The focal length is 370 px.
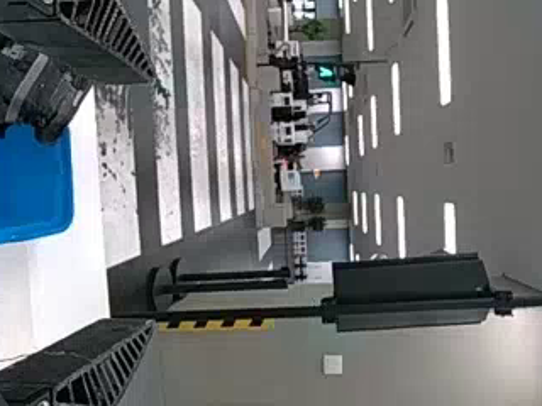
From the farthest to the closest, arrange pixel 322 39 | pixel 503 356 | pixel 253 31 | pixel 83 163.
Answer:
pixel 322 39 > pixel 253 31 > pixel 503 356 > pixel 83 163

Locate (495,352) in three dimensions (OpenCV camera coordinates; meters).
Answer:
(1.396, 0.936, 2.182)

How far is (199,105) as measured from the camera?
3.656 metres

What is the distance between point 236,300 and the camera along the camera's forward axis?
253.1cm

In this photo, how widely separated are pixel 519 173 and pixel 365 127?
278.74 inches

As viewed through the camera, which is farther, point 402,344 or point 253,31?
point 253,31

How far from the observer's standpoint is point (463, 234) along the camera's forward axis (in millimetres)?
3752

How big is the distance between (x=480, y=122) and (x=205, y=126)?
2.670 meters

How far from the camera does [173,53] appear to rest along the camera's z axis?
3.047 metres

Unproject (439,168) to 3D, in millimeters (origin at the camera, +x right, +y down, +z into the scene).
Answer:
(2068, -427, 4358)

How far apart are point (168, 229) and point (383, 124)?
5.799m

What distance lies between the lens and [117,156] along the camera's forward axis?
6.853 ft

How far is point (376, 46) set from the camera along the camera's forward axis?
7568 mm

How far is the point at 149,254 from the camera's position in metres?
2.425

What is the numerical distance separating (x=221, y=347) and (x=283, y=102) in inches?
271.64

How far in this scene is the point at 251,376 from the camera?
2363mm

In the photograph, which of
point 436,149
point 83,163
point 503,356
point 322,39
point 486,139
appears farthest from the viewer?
point 322,39

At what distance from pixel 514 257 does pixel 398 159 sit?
374.3cm

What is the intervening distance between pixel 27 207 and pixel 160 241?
2.272 meters

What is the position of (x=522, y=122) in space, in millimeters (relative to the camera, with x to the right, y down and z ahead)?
(1877, -602, 2596)

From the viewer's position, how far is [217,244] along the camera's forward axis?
13.124ft

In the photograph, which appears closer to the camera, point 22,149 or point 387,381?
point 22,149

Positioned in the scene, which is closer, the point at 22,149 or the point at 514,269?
the point at 22,149
